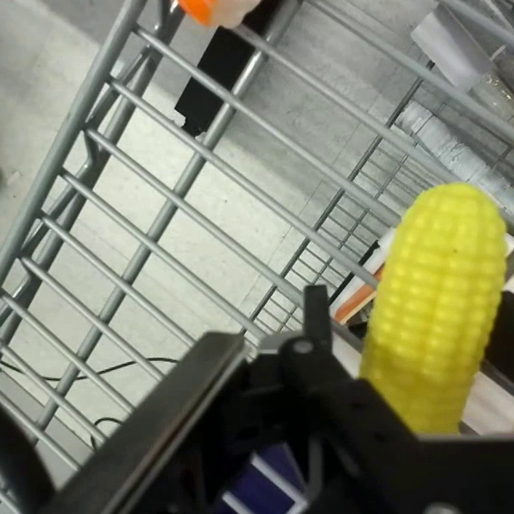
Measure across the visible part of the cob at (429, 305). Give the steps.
Actual span: about 3.3 cm
Opposite edges: (376, 289), (493, 324)
Apparent span = sqrt((493 - 376)^2 + (324 - 289)^2) = 122 px
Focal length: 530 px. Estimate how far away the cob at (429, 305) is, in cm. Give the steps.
Depth = focal length * actual span / apparent span = 530 * 3.3 / 122 = 14.3 cm
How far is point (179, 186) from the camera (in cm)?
19.0
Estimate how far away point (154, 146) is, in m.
0.957
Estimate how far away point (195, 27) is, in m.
0.907
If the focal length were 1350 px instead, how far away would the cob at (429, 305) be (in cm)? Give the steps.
Depth = focal length * actual span / apparent span = 1350 * 3.3 / 122 = 36.5 cm
